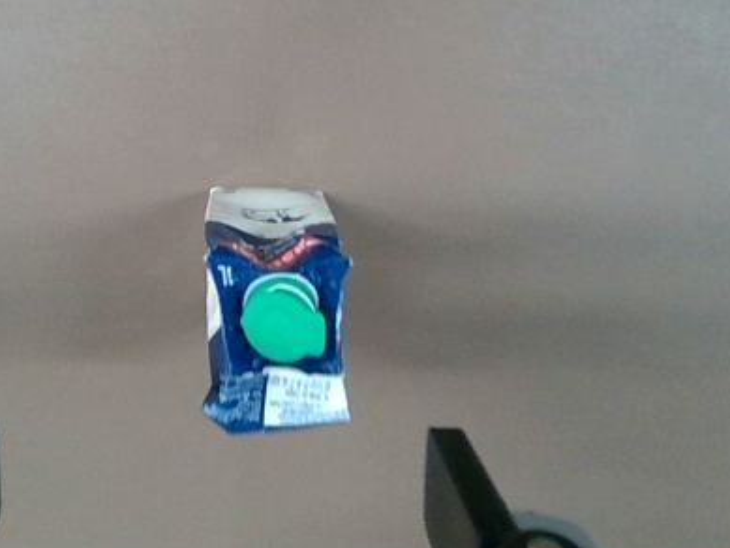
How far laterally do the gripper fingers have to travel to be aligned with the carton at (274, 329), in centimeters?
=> Right 1.5 centimeters
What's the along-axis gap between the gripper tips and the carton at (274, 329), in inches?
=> Approx. 5.0 inches
